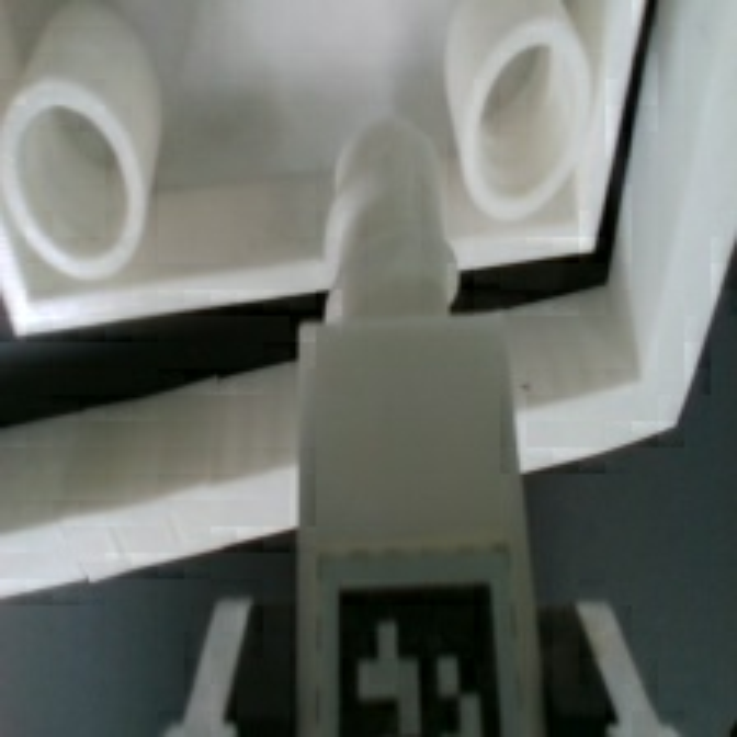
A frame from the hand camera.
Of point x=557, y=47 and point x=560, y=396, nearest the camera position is point x=557, y=47.
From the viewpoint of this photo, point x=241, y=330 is 19 cm away.
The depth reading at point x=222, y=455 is 19 cm.
